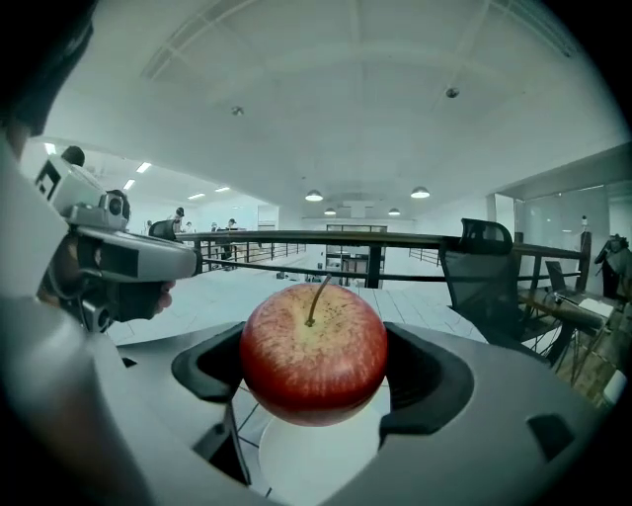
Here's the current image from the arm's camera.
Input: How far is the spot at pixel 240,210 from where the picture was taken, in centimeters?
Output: Seen from the camera, the spot at pixel 240,210 lies at a depth of 558.9 cm.
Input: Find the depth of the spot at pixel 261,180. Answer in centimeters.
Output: From where the picture was taken, the spot at pixel 261,180 is about 391.1 cm away.
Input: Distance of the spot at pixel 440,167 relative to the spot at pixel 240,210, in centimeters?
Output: Going straight from the spot at pixel 240,210 to the spot at pixel 440,167 covers 717.8 cm.
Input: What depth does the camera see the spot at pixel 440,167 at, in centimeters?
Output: Looking through the camera, the spot at pixel 440,167 is about 326.7 cm away.
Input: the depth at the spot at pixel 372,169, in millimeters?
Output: Along the camera's viewing axis, the spot at pixel 372,169 is 4099 mm out.
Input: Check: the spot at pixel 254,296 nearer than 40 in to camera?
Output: Yes
